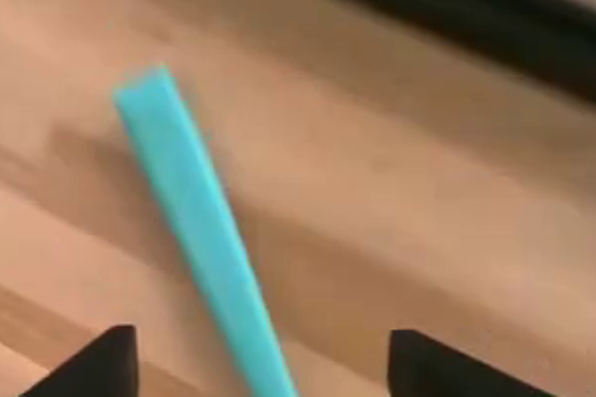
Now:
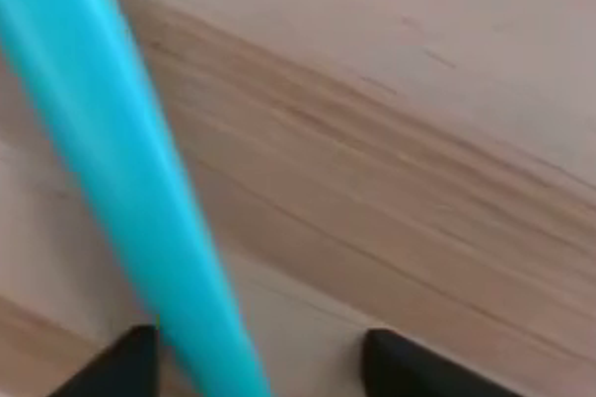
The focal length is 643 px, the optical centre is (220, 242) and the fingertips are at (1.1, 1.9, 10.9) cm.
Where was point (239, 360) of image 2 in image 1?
[283, 388]
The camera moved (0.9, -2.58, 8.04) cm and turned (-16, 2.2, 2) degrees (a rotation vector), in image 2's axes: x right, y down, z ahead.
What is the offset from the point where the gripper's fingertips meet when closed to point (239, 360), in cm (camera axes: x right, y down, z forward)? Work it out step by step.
Same point in image 1: (283, 388)
Lens distortion: small
With the camera's turn undone = (283, 388) rotated by (16, -2.2, -2) degrees = (259, 204)
Disparity in y = 204 - 360 = -156 px
Pixels from centre = 204 - 242 = -38 px
Depth = (focal length * move down - pixels from centre * move ahead) / disparity = (643 * (-2.58) - (-38) * 8.04) / (-156) = (-1658.94 - (-305.52)) / (-156) = -1353.42 / (-156) = 8.7 cm
Right of the camera = (x - centre x) * depth / focal length = (239 - 220) * 8.7 / 643 = 0.3 cm
Down from the camera = (y - centre y) * depth / focal length = (360 - 242) * 8.7 / 643 = 1.6 cm
From the fingertips = (right, down, depth) - fingertips = (0.3, 1.6, 8.7) - (1.1, 1.9, 10.9) = (-0.8, -0.3, -2.2) cm
If I closed now, would that point be between the fingertips? maybe
